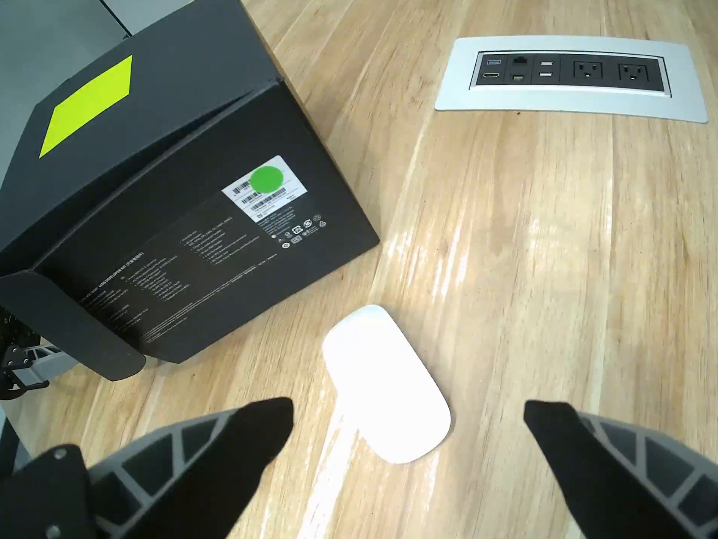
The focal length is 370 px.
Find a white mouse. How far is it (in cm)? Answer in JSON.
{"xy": [389, 393], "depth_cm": 24.7}
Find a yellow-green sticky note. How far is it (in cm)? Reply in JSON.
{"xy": [109, 87], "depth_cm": 20.4}
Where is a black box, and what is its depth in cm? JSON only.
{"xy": [173, 194], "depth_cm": 18.0}
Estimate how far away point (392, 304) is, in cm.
28.0
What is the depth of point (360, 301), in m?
0.288
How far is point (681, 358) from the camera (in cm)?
21.2
